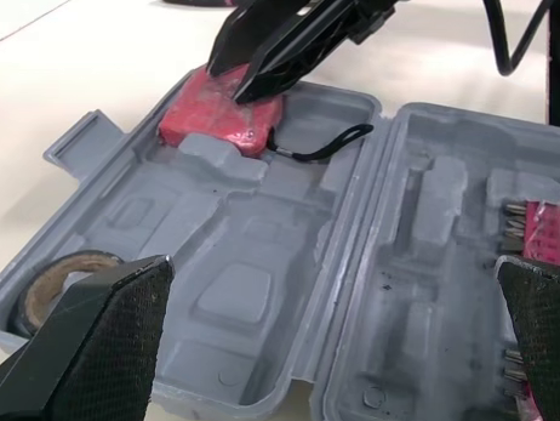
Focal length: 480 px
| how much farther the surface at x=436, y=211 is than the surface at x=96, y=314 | 15.2 cm. |
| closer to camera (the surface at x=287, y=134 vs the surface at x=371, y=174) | The surface at x=371, y=174. |
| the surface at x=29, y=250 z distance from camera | 19.8 cm. |
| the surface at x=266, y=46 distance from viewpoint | 24.8 cm. |
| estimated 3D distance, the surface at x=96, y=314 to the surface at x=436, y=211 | 18.2 cm. |
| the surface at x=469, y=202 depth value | 23.2 cm. |
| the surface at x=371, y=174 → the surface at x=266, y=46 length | 8.4 cm. |
